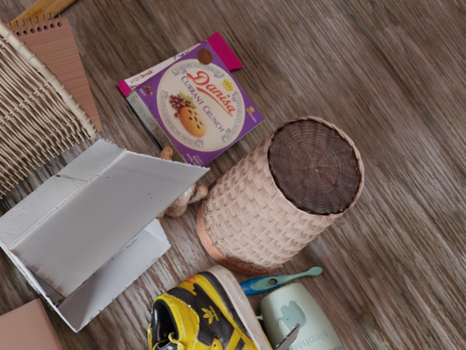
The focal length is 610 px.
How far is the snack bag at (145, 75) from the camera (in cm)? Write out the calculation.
Opposite edges: (116, 86), (238, 57)
Real span: about 18.6 cm
Span in the image = sqrt((238 - 116)^2 + (86 - 57)^2) = 125 px
Depth = focal length * real span / span in the image = 610 * 18.6 / 125 = 90.8 cm
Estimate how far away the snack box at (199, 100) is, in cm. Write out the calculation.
Opposite edges: (166, 59), (226, 150)
Real span: about 15.4 cm
Span in the image = sqrt((226 - 166)^2 + (150 - 59)^2) = 109 px
Depth = focal length * real span / span in the image = 610 * 15.4 / 109 = 86.2 cm
